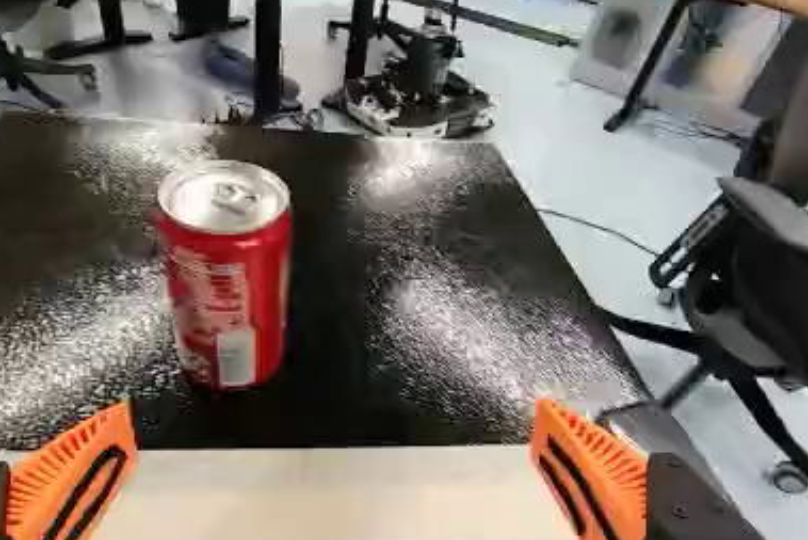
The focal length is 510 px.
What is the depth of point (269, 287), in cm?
22.9
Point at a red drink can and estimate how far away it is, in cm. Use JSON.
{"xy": [227, 272], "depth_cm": 21.1}
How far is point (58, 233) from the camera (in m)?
0.337
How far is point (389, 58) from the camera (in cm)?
242.4
